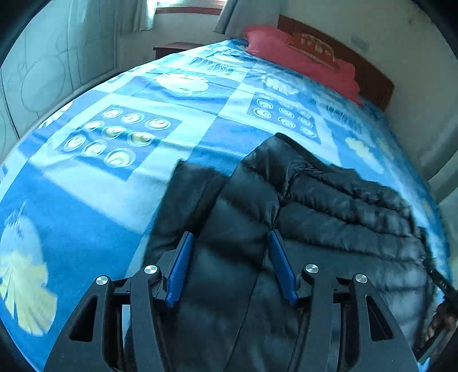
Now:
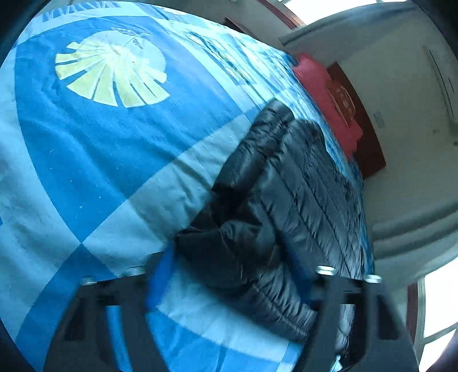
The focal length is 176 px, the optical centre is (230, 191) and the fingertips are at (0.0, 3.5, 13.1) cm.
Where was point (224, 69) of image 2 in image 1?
[108, 162]
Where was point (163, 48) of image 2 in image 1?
[36, 216]
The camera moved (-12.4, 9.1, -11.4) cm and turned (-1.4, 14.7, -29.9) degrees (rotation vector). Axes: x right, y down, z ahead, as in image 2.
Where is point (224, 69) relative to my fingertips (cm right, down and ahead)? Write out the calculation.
In image 1: (108, 162)
Lens distortion: too large to triangulate
Estimated depth: about 23.7 cm
Right of the camera: about -0.9 cm
Down from the camera: about -20.0 cm
Offset = (right, down, depth) - fingertips = (-0.9, -20.0, 23.7) - (0.0, 3.5, 13.1) = (-0.9, -23.5, 10.6) cm
Between the fingers? no
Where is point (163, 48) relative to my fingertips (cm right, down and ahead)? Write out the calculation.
In image 1: (36, 216)
Lens distortion: too large to triangulate
Estimated depth: about 15.3 cm
Right of the camera: about -8.4 cm
Down from the camera: about -17.9 cm
Offset = (right, down, depth) - fingertips = (-8.4, -17.9, 15.3) - (0.0, 3.5, 13.1) = (-8.4, -21.4, 2.2) cm
Between the fingers? no
